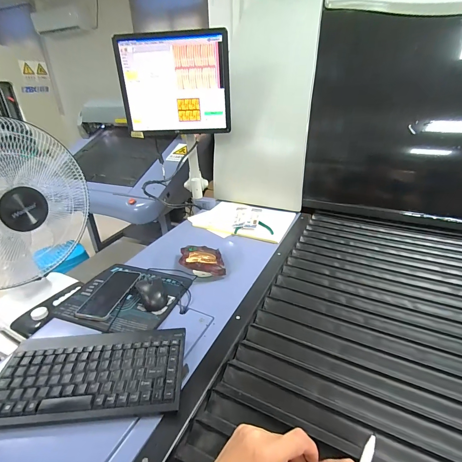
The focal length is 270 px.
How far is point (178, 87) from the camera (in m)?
0.898
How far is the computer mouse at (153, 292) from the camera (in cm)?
62.9
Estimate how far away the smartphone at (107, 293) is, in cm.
64.7
